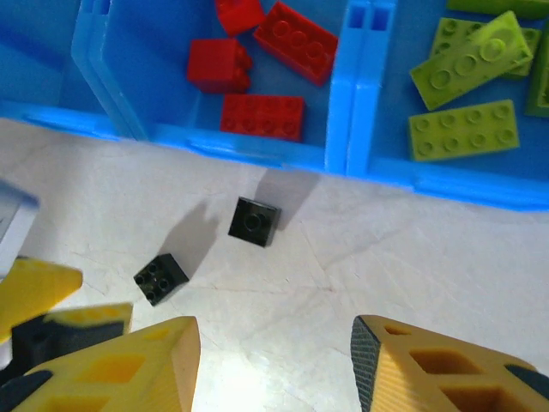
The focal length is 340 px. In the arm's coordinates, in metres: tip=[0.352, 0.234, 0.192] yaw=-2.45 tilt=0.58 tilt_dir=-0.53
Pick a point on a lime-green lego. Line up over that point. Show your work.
Lime-green lego: at (481, 129)
Spot straight below the gripper: (324, 270)
Error right in the image: about 0.108 m
Error up in the image: about 0.096 m
Image right, in the arm's axes = (cos(yaw), sin(yaw)) = (cos(-2.45), sin(-2.45)) = (-0.770, -0.638)
Image up, in the arm's axes = (-sin(yaw), cos(yaw)) = (0.638, -0.770)
Move = error right * image right + error up * image up = 0.108 * (-0.770, -0.638) + 0.096 * (0.638, -0.770) = (-0.022, -0.143) m
New position = tip + move = (0.352, 0.234) + (-0.022, -0.143) = (0.330, 0.091) m
Length of the move = sqrt((-0.022)^2 + (-0.143)^2) = 0.145 m
Lined up before moving (within 0.02 m)? 0.145 >= 0.02, so no
